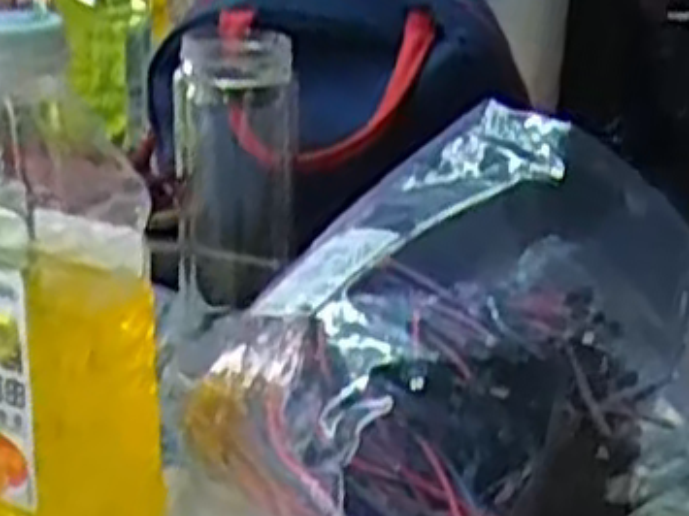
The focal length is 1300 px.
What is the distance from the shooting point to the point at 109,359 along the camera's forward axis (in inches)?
20.94

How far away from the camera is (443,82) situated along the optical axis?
78.0 cm

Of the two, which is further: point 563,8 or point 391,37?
point 563,8

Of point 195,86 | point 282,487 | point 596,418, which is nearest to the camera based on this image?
point 282,487

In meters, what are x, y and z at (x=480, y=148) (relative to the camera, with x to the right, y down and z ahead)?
(0.066, -0.053, 0.628)

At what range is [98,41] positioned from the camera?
39.94 inches

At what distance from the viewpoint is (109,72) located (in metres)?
1.028

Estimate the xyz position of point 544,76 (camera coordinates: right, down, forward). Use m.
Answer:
(0.196, -0.178, 1.272)

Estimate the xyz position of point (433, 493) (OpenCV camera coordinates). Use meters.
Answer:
(0.034, 0.090, 0.489)

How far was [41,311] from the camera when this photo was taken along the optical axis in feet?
1.672

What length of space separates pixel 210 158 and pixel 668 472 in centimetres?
30.6

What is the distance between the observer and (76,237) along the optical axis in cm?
57.2

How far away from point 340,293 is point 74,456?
127mm

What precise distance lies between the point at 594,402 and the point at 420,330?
0.265 ft

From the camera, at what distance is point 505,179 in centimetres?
61.4

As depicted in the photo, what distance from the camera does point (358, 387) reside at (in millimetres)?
493

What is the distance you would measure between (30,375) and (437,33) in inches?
15.18

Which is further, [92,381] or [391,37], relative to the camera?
[391,37]

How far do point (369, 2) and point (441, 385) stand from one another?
37.6cm

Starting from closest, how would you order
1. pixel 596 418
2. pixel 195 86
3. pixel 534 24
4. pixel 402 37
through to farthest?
pixel 596 418 < pixel 195 86 < pixel 402 37 < pixel 534 24

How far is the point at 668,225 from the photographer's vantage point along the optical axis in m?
0.589

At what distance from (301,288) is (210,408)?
0.066 meters

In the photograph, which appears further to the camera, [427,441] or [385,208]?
[385,208]
